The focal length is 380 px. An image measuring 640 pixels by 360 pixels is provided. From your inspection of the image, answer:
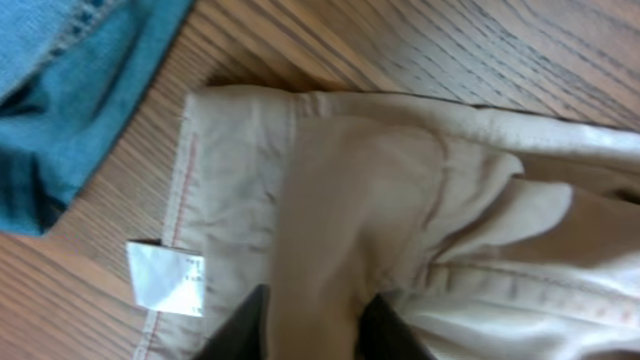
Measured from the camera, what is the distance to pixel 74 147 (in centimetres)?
15.6

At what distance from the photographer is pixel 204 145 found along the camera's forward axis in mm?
162

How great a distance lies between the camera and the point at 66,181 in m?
0.17

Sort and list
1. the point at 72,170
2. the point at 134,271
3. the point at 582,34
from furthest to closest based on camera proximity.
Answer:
the point at 134,271 > the point at 72,170 > the point at 582,34

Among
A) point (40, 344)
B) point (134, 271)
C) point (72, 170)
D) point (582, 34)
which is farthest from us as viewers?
point (40, 344)

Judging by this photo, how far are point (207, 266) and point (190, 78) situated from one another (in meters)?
0.09

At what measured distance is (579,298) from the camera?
14.4 cm

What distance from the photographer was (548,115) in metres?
0.15

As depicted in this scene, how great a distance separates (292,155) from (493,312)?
0.321ft

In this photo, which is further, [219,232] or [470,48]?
[219,232]

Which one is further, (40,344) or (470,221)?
(40,344)

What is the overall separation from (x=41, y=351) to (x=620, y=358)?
28.6 centimetres

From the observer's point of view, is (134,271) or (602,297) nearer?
(602,297)

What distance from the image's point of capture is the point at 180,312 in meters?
0.20

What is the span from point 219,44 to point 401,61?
2.87 inches

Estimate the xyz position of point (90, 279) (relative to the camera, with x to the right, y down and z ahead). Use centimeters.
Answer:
(-11.9, 5.1, 19.7)

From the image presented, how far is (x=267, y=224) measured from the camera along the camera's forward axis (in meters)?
0.16

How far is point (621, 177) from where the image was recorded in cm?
15.1

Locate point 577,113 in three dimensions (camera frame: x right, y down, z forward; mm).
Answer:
(102, -26, 150)

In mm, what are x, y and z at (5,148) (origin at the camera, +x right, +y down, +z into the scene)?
(-117, -12, 140)

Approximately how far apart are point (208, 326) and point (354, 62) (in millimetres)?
143

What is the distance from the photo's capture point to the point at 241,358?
0.204ft

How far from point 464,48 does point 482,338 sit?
113 millimetres
